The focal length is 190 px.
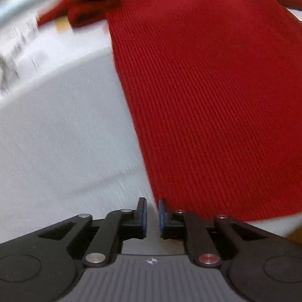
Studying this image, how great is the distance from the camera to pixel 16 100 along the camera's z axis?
257 millimetres

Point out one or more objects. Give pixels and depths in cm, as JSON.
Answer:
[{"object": "pale grey table cover", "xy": [42, 143], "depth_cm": 23.2}, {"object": "red knit sweater", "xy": [224, 98], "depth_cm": 23.3}]

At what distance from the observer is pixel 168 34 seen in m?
0.27

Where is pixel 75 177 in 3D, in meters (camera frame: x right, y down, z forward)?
(-0.090, 0.031, 0.218)

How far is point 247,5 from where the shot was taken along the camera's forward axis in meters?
0.29

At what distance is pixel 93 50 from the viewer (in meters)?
0.28

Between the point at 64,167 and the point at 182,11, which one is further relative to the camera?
the point at 182,11

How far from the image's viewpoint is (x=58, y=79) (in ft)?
0.86

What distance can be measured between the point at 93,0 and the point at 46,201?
0.37m

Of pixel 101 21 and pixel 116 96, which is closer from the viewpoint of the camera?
pixel 116 96

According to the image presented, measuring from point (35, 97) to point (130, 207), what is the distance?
0.22m

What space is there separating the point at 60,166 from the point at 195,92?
7.75 inches

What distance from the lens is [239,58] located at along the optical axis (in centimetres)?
25.6

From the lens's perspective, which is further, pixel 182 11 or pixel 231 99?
pixel 182 11

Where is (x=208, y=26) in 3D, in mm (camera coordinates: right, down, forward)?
(100, -219, 276)

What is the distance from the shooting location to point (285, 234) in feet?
0.60

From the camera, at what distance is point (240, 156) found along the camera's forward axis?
199 millimetres

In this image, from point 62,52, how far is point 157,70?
17.9 centimetres
